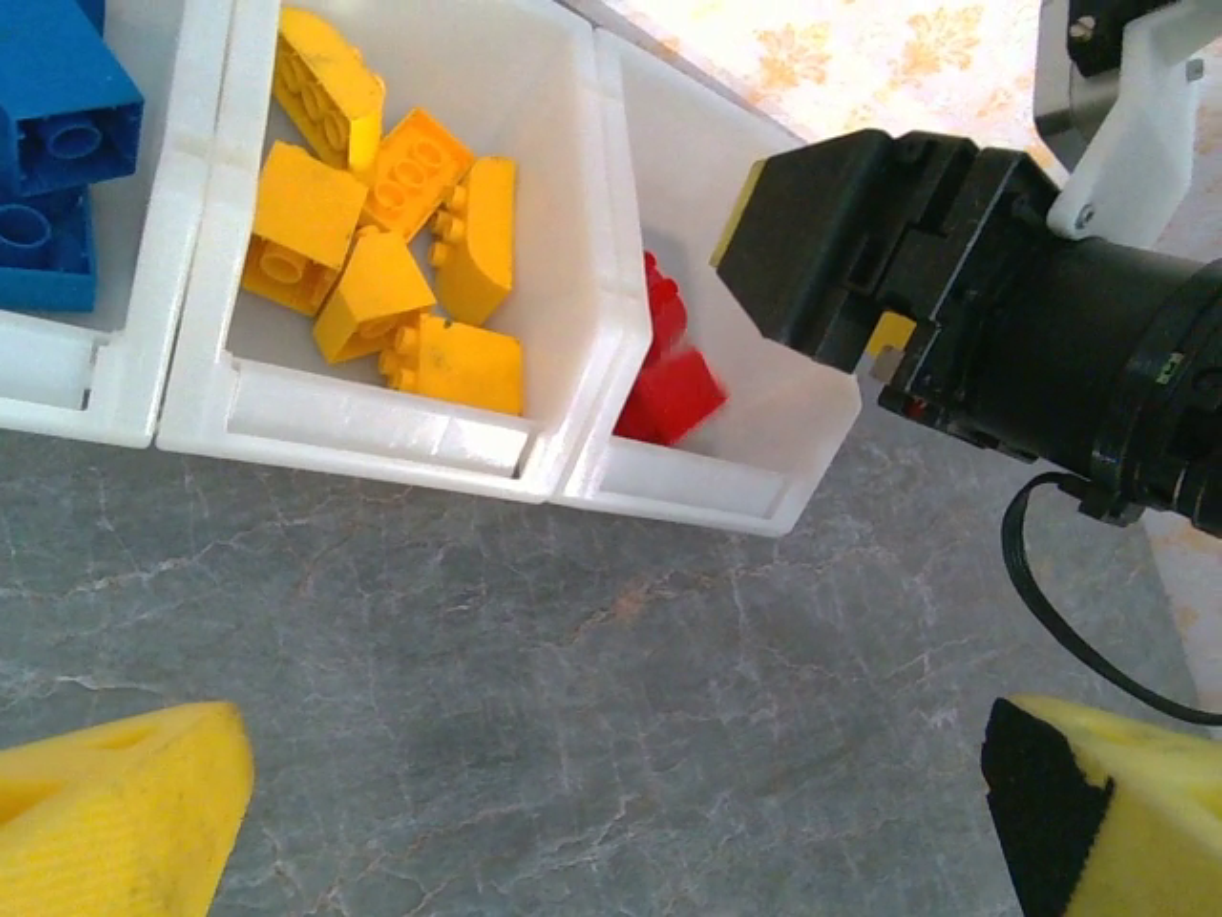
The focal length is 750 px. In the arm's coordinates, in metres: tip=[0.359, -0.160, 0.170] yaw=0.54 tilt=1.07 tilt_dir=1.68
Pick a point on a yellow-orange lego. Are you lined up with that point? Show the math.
Yellow-orange lego: pixel (308, 214)
Going straight down, the gripper lands at: (275, 793)
Error right in the image ≈ -0.031 m (measured in the arm's xy plane; from this camera angle, the point appears right of the landing spot)
Error up in the image ≈ 0.166 m
Image right, in the arm's axes = (cos(yaw), sin(yaw)) = (cos(0.54), sin(0.54)) = (0.858, 0.514)
Image up, in the arm's axes = (-sin(yaw), cos(yaw)) = (-0.514, 0.858)
Move = error right × image right + error up × image up = -0.031 × (0.858, 0.514) + 0.166 × (-0.514, 0.858) = (-0.112, 0.126) m
Target = tip + move = (0.359, -0.160) + (-0.112, 0.126) = (0.247, -0.034) m
Distance to move = √((-0.112)² + 0.126²) = 0.169 m
Lined up (within 0.02 m)? 0.169 ≥ 0.02, so no
